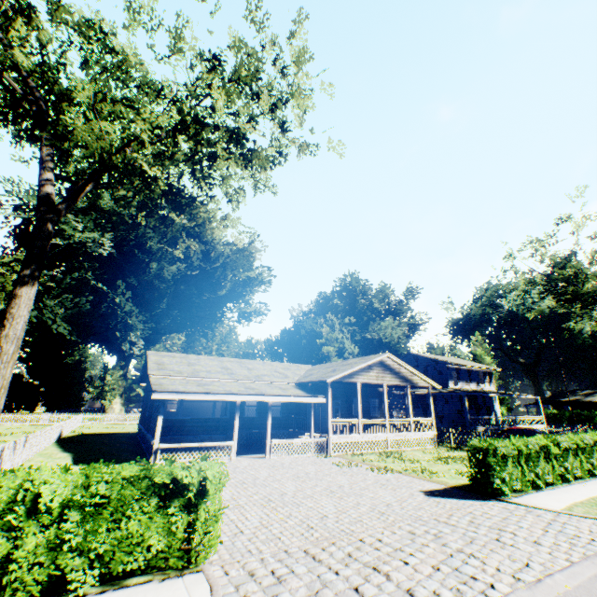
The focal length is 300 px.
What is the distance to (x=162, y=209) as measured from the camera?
156 ft

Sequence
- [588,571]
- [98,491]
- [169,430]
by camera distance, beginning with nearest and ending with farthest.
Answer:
[98,491], [588,571], [169,430]

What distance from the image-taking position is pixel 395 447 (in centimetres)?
2264

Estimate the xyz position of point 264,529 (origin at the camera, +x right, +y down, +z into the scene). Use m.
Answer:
(-0.86, 5.82, 7.52)

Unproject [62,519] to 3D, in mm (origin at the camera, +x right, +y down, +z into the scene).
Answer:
(-3924, 3661, 4953)

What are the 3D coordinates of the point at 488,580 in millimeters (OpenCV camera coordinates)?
(3436, 5107, 5402)

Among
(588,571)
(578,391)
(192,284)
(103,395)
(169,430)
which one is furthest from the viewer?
(578,391)

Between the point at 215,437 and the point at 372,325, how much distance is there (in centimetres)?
3912

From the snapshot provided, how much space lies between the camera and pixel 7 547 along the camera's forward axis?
453cm

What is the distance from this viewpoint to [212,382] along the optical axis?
63.2 ft

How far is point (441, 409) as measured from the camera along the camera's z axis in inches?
1395

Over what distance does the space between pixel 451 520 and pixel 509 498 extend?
3642 millimetres

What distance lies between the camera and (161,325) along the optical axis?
149 ft

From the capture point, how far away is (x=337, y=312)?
58938mm

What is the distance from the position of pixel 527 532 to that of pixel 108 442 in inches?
978

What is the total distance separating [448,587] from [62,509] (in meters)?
6.71

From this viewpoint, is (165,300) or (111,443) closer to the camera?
(111,443)

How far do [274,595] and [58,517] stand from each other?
3.80 metres

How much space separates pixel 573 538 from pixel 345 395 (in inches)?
708

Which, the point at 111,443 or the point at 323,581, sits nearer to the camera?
the point at 323,581

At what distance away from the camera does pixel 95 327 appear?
1623 inches

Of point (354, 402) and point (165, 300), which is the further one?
point (165, 300)

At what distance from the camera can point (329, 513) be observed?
870 cm
